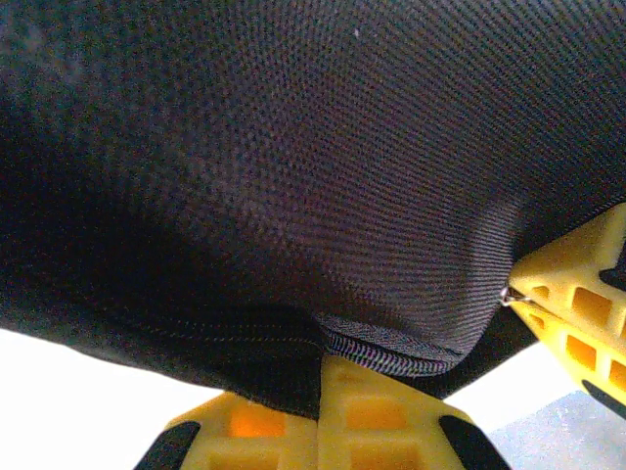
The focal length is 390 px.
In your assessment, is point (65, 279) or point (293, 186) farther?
point (293, 186)

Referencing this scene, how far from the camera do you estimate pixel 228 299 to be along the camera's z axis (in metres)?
0.072

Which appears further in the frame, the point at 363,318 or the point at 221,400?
the point at 363,318

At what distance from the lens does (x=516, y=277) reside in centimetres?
12.6

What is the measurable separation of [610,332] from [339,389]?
3.20 inches

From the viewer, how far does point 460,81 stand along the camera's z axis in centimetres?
9.7

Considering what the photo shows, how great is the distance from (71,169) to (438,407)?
0.232 ft

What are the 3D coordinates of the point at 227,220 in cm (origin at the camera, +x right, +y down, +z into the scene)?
(-1.5, -0.2, 6.6)

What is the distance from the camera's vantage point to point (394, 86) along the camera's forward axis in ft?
0.298

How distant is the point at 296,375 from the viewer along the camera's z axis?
3.09 inches

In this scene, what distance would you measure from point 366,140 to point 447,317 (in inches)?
2.10

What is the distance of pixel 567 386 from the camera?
34.6 cm

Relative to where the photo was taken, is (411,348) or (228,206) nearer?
(228,206)

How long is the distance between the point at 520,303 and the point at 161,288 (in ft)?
0.377

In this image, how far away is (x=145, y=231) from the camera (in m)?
0.062

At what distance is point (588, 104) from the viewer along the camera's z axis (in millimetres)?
108

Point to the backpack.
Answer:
(293, 146)

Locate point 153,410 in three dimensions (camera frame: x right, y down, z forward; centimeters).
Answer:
(-7.6, 8.4, 18.0)
